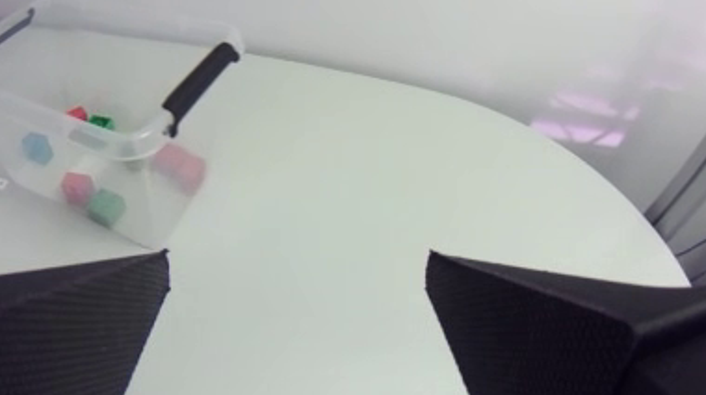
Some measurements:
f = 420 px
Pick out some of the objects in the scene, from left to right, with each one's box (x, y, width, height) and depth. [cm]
1. blue block: [22, 132, 32, 33]; 34.8 cm
2. red block: [61, 172, 34, 34]; 37.3 cm
3. green block: [87, 189, 39, 39]; 37.5 cm
4. red block: [152, 145, 54, 50]; 42.3 cm

